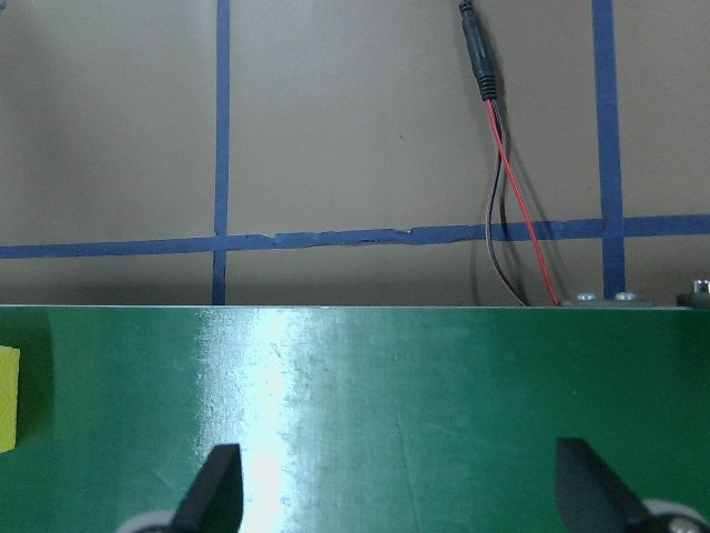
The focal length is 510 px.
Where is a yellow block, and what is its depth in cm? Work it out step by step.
Pixel: (8, 354)
Edge pixels: (9, 348), (9, 449)
Size in pixels = 449 − 348 = 101 px
Actual size ≈ 5.9 cm
Depth = focal length × actual size / size in pixels = 510 × 5.9 / 101 = 29.8 cm
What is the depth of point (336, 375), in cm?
23.7
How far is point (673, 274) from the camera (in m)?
0.250
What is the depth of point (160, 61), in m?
0.367
